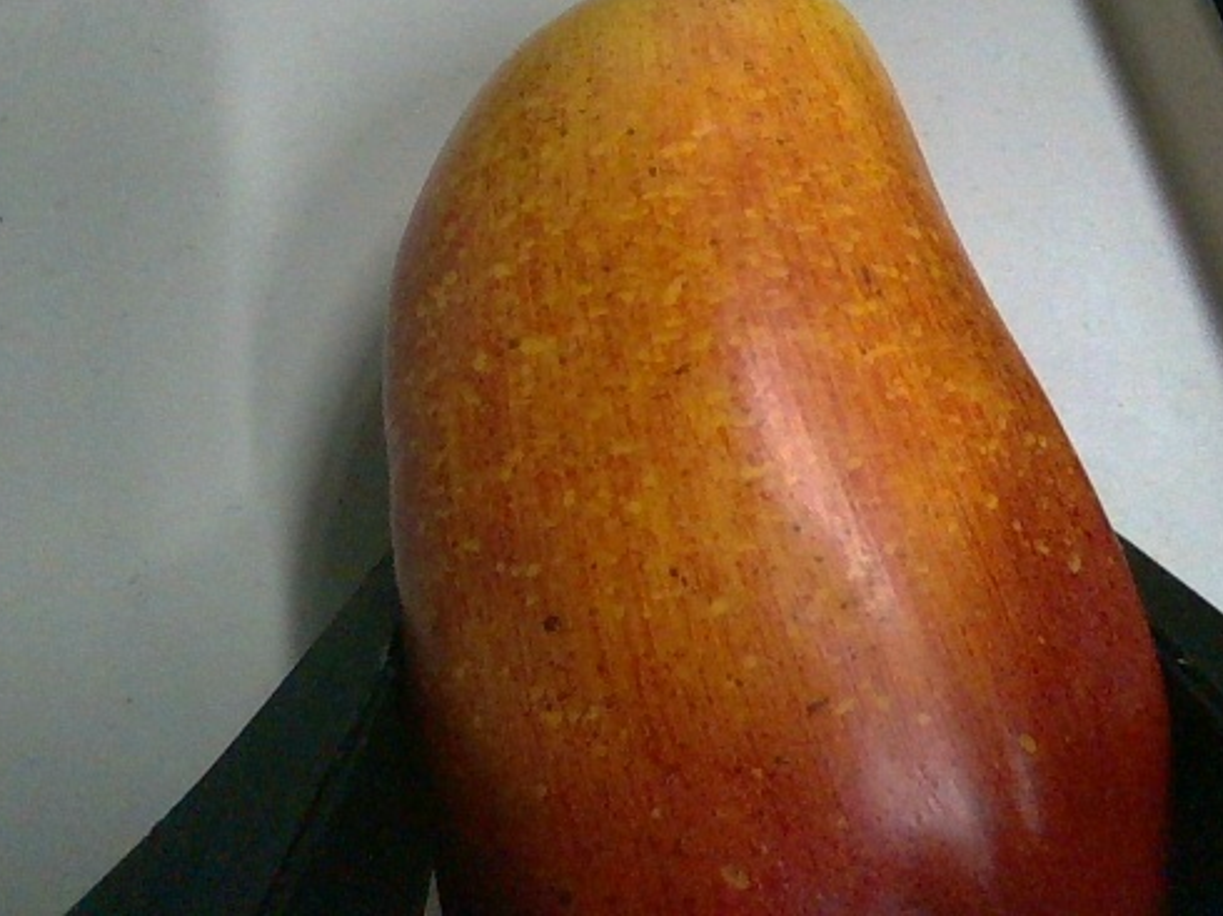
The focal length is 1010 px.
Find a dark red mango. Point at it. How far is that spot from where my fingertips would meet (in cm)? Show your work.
Where the fingertips would meet: pixel (750, 566), depth ≈ 10.0 cm
Dark red mango: pixel (764, 492), depth ≈ 6.3 cm
Ahead = object depth - fingertip depth = 6.3 - 10.0 = -3.7 cm
Right of the fingertips ≈ -0.2 cm
Down from the fingertips ≈ -1.3 cm
Total distance = sqrt(ahead^2 + right^2 + down^2) = sqrt((-3.7)^2 + (-0.2)^2 + (-1.3)^2) = 3.9 cm
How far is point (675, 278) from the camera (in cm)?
6.8
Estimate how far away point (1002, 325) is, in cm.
8.0
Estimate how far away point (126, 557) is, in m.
0.11
